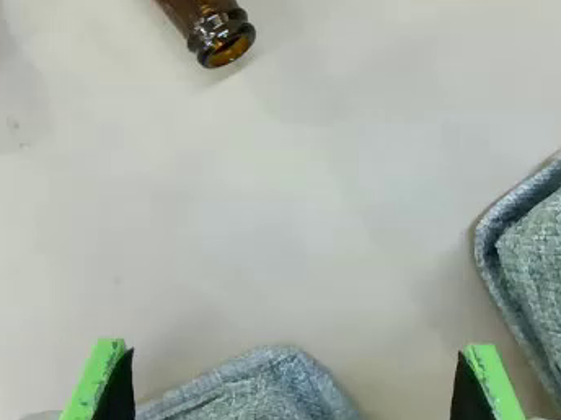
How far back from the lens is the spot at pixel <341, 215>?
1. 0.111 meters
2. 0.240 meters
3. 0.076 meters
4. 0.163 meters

2.

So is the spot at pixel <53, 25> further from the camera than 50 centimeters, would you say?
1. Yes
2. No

2.

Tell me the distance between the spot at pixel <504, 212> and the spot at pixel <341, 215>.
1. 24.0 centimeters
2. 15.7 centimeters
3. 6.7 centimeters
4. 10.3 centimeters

3.

